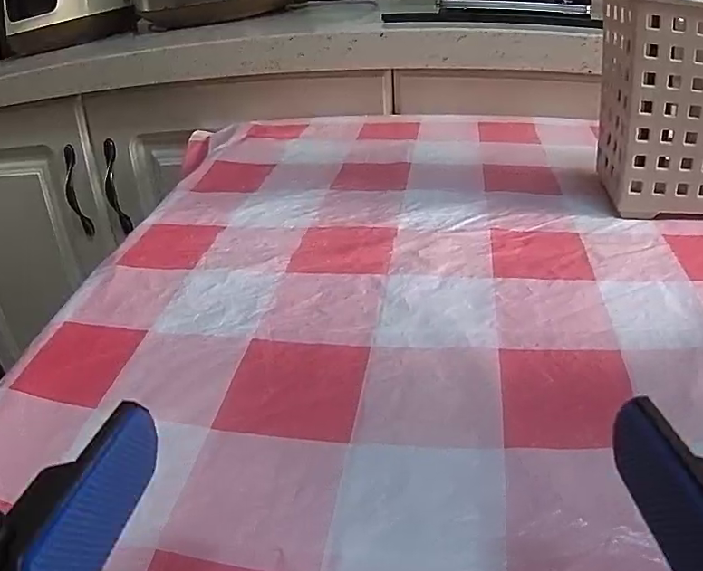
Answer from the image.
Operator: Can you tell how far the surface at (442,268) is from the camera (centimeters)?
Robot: 30.1 centimeters
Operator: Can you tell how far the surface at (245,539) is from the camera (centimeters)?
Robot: 17.0 centimeters
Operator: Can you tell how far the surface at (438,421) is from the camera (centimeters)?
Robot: 20.9 centimeters
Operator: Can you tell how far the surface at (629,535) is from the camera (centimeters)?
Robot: 15.4 centimeters
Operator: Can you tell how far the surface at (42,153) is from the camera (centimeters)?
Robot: 66.1 centimeters
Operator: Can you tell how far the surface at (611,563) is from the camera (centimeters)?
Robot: 14.6 centimeters
